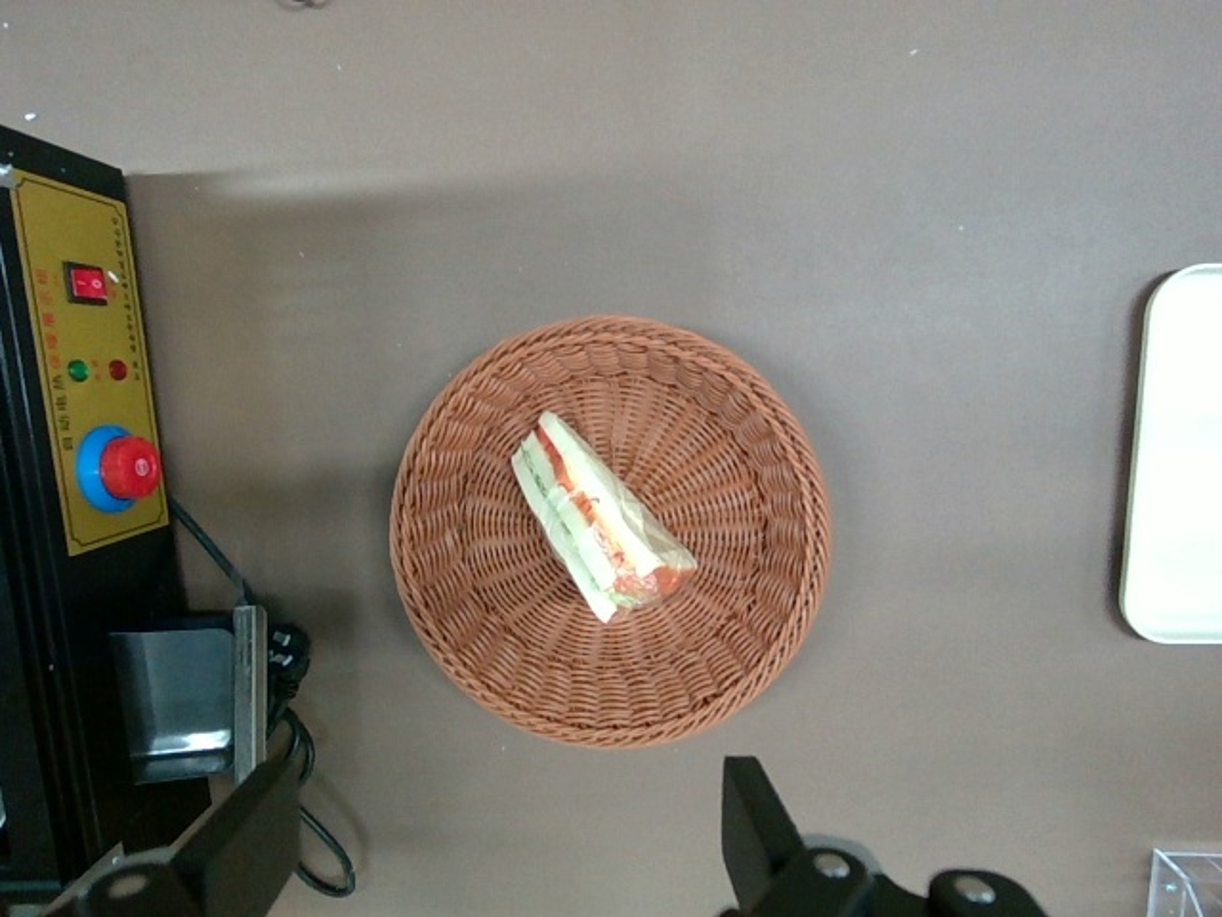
<question>How broad is the basket at <764, 631>? Tell me briefly.</question>
<answer>Around 29.2 centimetres, I'd say.</answer>
<question>How much is the distance from the sandwich at <598, 518> to the basket at <764, 631>? Answer in a sentence.</question>
<answer>My estimate is 15.6 centimetres.</answer>
